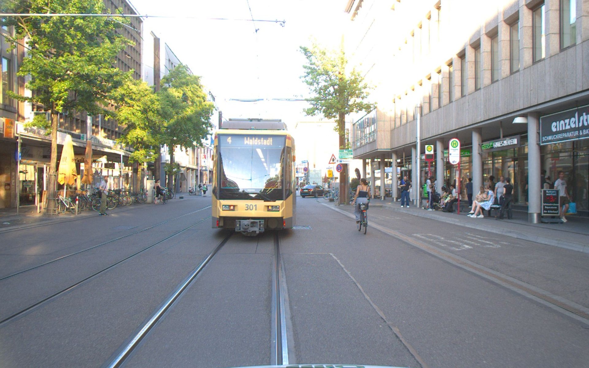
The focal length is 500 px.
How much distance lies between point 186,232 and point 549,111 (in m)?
13.5

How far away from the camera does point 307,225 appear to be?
18.9 m

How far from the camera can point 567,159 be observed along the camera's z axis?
25062 millimetres

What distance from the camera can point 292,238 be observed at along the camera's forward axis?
45.9 feet

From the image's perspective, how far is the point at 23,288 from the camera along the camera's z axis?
765 cm

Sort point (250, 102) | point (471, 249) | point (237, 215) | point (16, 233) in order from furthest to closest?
point (250, 102) → point (16, 233) → point (237, 215) → point (471, 249)

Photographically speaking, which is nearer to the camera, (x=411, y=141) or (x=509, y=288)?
(x=509, y=288)

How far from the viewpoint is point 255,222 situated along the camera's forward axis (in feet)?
41.5

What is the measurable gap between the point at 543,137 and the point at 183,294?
14.7 metres

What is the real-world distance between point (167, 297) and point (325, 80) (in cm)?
3031

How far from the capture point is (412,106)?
33.1 m

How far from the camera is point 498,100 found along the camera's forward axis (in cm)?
1990

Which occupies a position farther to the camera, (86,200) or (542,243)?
(86,200)

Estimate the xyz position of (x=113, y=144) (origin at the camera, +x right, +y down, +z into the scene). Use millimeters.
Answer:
(-14265, -2660, 38011)

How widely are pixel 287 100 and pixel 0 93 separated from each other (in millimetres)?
20138

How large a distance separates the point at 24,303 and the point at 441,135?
23.4 m

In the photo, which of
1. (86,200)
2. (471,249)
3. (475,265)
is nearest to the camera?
(475,265)

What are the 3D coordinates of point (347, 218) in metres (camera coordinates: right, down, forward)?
(2.17, 1.64, 22.55)

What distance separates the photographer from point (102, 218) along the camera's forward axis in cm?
2192

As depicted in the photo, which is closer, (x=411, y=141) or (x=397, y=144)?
(x=411, y=141)

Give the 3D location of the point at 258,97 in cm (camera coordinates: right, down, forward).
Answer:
(-304, -594, 3702)

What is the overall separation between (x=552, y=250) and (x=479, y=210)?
9.54 m

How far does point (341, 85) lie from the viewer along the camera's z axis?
1361 inches
